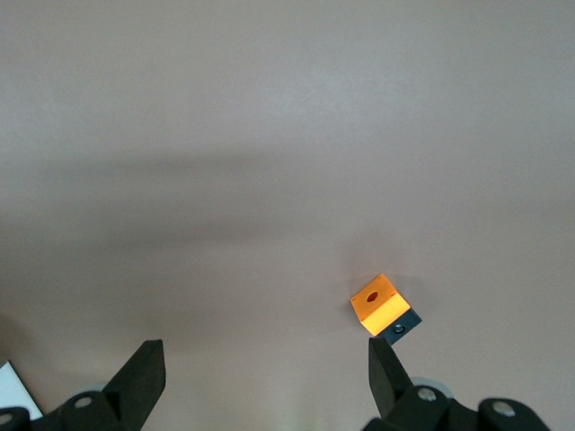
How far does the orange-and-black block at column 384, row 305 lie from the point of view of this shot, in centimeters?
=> 51.9 centimeters.
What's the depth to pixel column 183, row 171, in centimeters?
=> 52.3 centimeters.
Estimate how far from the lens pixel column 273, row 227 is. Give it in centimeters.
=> 55.4 centimeters.
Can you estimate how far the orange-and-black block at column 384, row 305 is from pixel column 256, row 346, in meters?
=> 0.240 meters.
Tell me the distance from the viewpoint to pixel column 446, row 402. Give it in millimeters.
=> 99 millimeters.
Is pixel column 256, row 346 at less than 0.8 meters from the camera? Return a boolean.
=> True
